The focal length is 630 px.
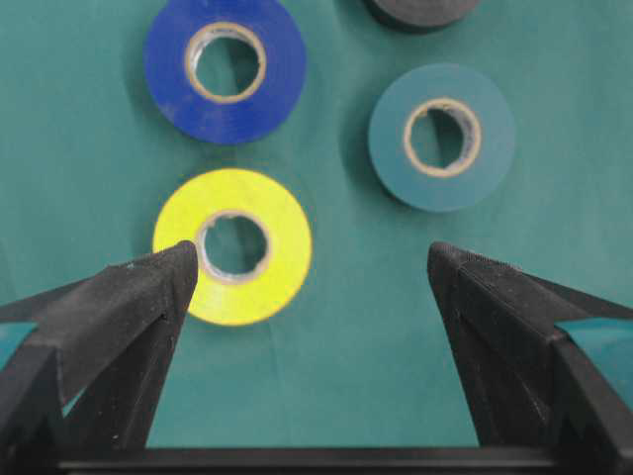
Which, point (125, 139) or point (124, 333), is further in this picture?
point (125, 139)

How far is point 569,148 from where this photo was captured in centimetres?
32.3

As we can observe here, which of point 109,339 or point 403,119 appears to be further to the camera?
point 403,119

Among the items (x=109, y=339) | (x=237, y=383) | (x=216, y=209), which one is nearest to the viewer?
(x=109, y=339)

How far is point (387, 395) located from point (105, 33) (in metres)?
0.230

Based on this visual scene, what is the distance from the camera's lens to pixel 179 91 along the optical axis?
0.963 feet

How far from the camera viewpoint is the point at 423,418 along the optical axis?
13.01 inches

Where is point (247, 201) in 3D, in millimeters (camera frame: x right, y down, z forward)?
(-28, -16, 299)

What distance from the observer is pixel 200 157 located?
1.027 feet

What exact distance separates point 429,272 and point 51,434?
0.337 ft

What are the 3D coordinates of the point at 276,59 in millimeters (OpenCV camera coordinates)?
(-14, -82, 295)

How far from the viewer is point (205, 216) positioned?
0.299 m

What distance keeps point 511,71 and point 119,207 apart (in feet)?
0.684

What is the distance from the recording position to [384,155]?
0.986 ft

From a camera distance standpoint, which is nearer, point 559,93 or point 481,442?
point 481,442

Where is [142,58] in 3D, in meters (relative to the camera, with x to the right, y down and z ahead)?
(-0.080, -0.086, 0.307)

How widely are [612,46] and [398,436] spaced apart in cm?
23.0

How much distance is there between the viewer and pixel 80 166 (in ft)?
1.016

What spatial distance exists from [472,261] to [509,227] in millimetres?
194

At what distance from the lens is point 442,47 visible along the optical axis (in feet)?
1.037

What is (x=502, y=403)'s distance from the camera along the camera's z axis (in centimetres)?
12.8

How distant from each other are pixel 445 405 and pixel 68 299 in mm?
259

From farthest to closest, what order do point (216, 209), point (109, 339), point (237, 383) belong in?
point (237, 383)
point (216, 209)
point (109, 339)
